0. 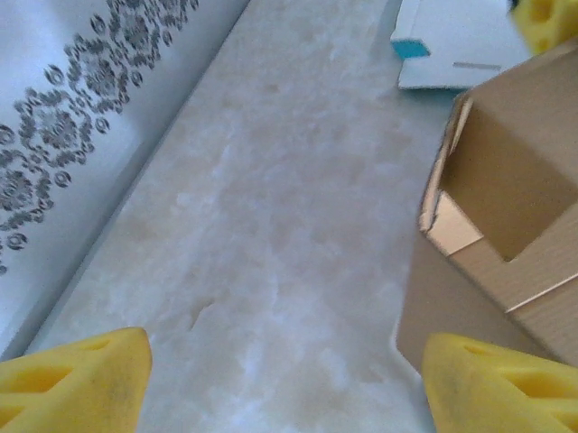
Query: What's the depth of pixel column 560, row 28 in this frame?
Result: roughly 135 mm
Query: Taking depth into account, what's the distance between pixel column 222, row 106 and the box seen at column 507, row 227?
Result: roughly 296 mm
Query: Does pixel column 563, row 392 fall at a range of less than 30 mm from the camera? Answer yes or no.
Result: no
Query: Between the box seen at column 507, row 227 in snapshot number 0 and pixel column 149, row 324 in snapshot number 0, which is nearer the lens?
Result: the box seen at column 507, row 227 in snapshot number 0
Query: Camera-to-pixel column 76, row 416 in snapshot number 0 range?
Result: roughly 63 mm
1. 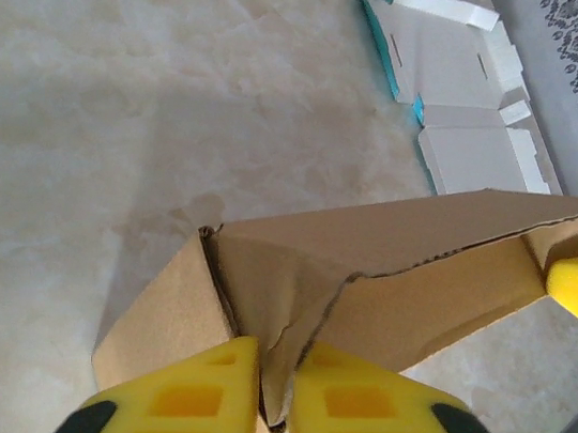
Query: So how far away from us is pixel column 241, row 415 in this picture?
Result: roughly 62 mm
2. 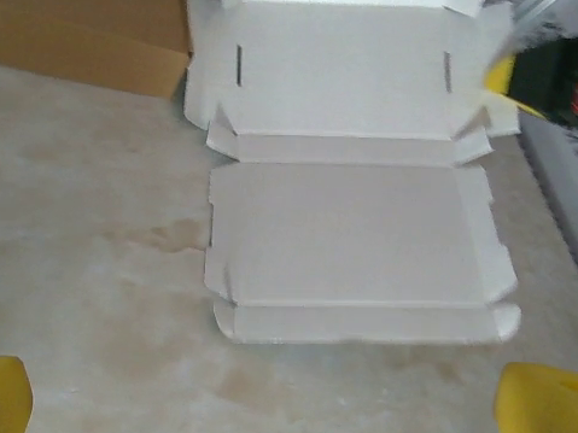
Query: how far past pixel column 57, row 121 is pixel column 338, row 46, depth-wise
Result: roughly 107 mm
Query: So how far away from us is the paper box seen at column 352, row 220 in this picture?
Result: roughly 399 mm
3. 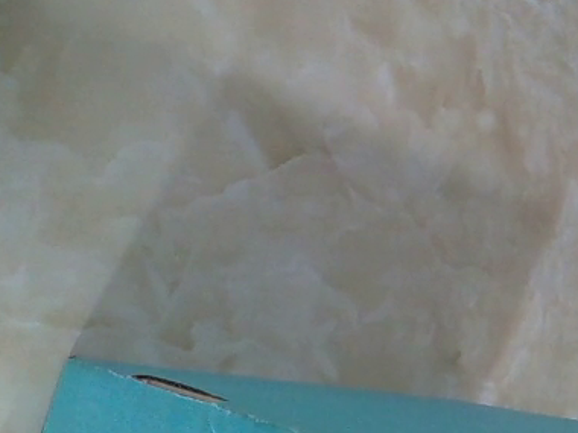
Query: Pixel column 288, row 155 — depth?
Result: roughly 238 mm
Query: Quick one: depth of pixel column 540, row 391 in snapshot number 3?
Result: roughly 343 mm
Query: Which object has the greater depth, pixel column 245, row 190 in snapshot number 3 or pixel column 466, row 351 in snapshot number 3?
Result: pixel column 466, row 351 in snapshot number 3
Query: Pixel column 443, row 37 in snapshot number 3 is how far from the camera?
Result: roughly 305 mm
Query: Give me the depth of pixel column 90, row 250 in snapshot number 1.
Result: roughly 224 mm
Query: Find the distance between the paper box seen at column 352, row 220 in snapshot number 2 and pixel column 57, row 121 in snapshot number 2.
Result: roughly 241 mm
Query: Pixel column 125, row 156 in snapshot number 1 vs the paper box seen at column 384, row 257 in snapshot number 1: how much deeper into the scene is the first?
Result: roughly 160 mm
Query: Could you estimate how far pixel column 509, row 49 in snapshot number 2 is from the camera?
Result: roughly 432 mm
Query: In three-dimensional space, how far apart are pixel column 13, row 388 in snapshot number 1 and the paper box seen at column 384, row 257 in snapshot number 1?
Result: roughly 191 mm
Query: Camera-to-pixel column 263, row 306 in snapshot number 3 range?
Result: roughly 225 mm
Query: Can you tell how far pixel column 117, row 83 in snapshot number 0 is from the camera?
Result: roughly 320 mm
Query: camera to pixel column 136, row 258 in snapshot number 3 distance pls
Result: roughly 196 mm
